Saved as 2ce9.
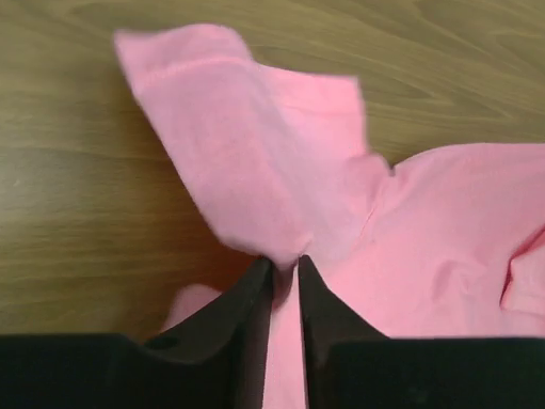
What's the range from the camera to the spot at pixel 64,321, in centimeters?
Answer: The spot at pixel 64,321 lies at roughly 19.0 centimeters from the camera.
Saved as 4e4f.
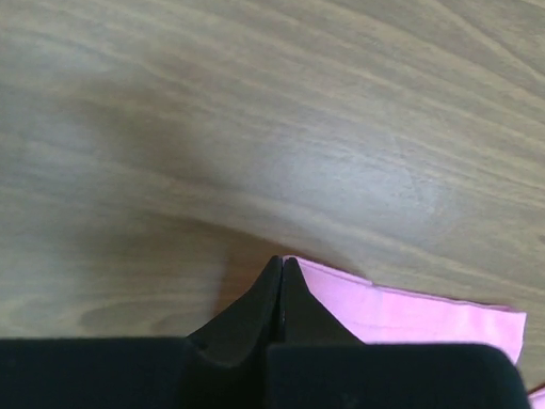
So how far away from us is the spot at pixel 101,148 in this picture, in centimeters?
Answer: The distance from the camera to the spot at pixel 101,148 is 15.1 centimeters.
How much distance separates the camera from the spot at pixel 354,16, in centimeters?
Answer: The camera sees the spot at pixel 354,16 at a depth of 16.6 centimeters.
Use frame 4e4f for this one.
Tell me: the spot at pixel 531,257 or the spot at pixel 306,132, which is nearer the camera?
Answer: Looking at the spot at pixel 531,257 and the spot at pixel 306,132, what sits nearer the lens is the spot at pixel 306,132.
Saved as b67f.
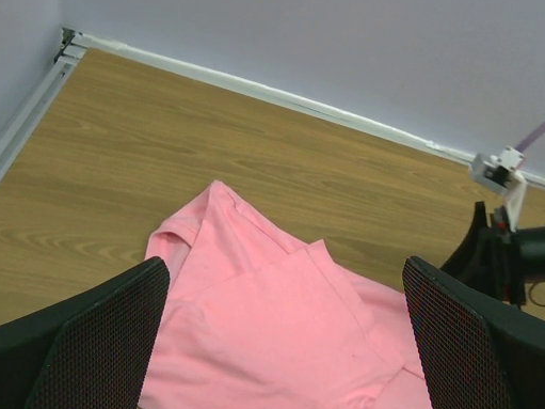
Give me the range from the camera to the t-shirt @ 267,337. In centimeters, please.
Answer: From where the picture was taken, the t-shirt @ 267,337 is about 41.0 centimeters away.
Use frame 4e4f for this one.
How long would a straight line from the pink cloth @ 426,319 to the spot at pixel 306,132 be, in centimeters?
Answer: The segment joining the pink cloth @ 426,319 and the spot at pixel 306,132 has a length of 11.5 centimeters.
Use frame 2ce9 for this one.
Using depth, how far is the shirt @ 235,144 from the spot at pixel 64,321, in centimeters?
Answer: distance from the shirt @ 235,144 to the spot at pixel 64,321 is roughly 11.0 centimeters
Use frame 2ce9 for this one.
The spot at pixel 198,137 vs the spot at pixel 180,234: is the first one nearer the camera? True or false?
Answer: True.
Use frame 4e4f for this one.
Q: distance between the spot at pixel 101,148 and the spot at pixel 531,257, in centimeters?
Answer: The distance from the spot at pixel 101,148 to the spot at pixel 531,257 is 22.1 centimeters.
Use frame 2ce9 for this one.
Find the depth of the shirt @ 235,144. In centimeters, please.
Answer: The distance between the camera and the shirt @ 235,144 comes out to 17.8 centimeters.
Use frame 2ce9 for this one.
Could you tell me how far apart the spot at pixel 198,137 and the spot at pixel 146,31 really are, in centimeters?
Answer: The segment joining the spot at pixel 198,137 and the spot at pixel 146,31 has a length of 7.7 centimeters.
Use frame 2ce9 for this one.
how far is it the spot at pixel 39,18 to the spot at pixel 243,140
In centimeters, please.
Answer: The real-world distance between the spot at pixel 39,18 and the spot at pixel 243,140 is approximately 10.6 centimeters.
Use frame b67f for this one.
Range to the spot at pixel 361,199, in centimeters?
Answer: The spot at pixel 361,199 lies at roughly 58.2 centimeters from the camera.
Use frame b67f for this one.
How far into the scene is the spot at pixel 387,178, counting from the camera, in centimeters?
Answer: Relative to the camera, the spot at pixel 387,178 sits at a depth of 62.7 centimeters.
